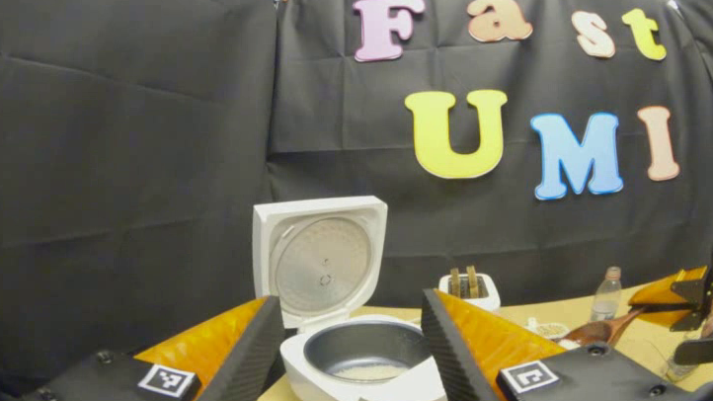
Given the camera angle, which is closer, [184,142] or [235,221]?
[184,142]

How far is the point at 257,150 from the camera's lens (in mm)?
1106

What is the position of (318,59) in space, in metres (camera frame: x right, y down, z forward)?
(-0.150, -0.622, 1.113)

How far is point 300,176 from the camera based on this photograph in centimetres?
110.5

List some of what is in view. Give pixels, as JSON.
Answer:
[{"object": "white rice cooker", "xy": [364, 381]}]

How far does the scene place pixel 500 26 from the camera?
89.0 centimetres

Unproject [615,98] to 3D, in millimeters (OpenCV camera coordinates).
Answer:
(907, -357, 762)

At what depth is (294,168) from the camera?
43.81 inches

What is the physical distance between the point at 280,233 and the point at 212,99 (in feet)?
2.237

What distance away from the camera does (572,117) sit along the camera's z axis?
2.724ft

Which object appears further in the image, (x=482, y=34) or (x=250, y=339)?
(x=482, y=34)

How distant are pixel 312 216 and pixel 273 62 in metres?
1.020

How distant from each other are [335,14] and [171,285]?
128.3 centimetres

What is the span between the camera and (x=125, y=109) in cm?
58.1

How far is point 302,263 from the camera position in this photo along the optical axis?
508mm

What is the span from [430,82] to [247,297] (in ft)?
3.423

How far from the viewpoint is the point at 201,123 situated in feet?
2.758

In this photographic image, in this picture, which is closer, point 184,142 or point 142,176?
point 142,176
